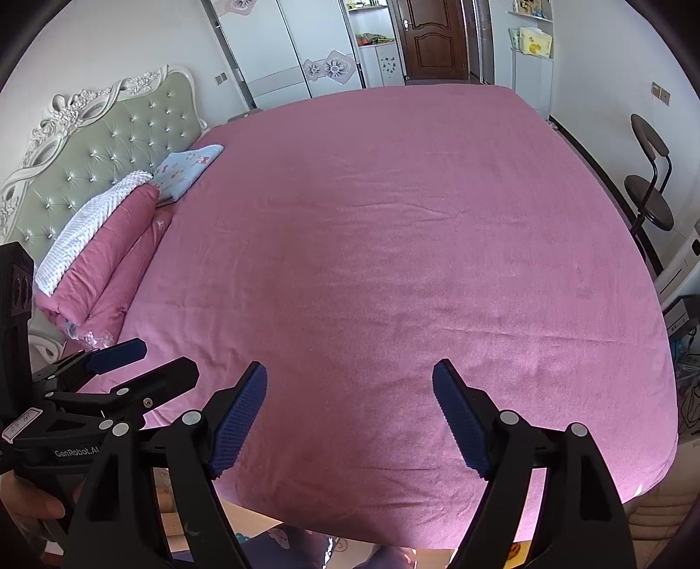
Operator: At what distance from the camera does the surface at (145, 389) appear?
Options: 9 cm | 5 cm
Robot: 9 cm
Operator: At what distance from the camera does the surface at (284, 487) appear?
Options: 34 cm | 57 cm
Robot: 34 cm
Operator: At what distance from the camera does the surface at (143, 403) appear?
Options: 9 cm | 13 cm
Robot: 9 cm
